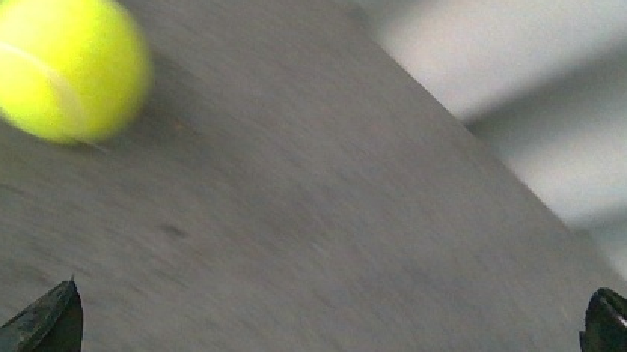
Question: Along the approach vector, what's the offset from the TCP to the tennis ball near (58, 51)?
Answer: Roughly 15.7 centimeters ahead of the tips.

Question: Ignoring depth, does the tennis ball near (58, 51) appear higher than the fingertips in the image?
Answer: Yes.

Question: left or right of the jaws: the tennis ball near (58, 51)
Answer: Left!

